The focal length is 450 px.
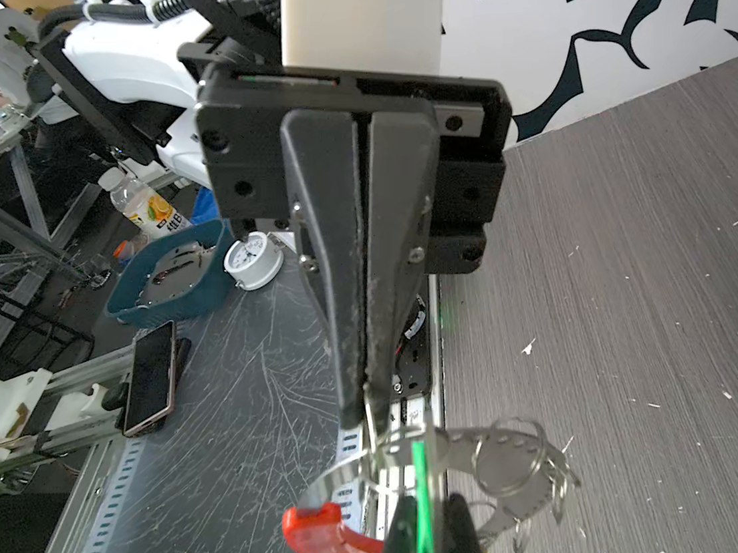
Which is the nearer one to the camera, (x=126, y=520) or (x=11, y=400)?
(x=126, y=520)

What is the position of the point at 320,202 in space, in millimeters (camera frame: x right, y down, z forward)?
(-12, -18, 118)

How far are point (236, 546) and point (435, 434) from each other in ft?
1.659

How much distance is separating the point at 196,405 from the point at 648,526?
58.3cm

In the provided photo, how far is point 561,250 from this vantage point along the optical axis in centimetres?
50.6

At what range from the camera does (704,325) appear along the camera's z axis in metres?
0.379

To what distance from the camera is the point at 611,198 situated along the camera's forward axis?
0.508 metres

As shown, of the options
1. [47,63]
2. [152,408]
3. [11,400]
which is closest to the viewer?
[47,63]

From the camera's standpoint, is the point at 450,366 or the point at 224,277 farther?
the point at 224,277

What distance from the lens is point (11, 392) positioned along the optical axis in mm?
873

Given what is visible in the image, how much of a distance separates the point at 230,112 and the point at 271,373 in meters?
0.547

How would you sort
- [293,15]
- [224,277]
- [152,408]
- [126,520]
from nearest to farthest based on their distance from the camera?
[293,15] < [126,520] < [152,408] < [224,277]

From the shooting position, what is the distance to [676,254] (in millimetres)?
428

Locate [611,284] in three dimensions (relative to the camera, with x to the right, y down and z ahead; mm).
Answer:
(260, 9, 449)

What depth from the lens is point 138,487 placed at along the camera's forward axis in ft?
2.151

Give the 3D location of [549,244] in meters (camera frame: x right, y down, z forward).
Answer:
(0.221, -0.036, 0.520)

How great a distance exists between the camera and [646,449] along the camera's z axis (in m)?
0.356

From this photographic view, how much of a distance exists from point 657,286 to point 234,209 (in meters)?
0.428

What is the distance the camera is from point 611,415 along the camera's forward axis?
384mm

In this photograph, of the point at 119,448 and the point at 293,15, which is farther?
the point at 119,448

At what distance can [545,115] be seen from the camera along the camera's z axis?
0.687m

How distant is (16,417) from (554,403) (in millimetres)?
884

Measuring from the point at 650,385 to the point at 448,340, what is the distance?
21.8 cm
